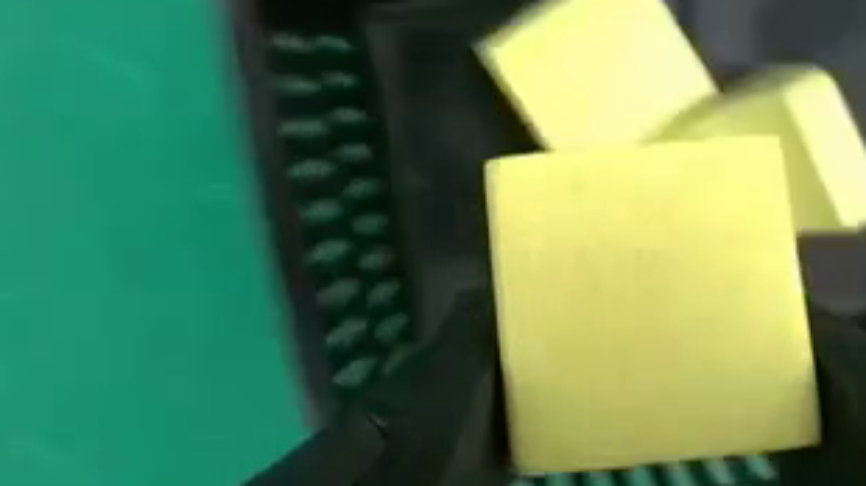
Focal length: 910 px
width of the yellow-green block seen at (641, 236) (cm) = 2.7
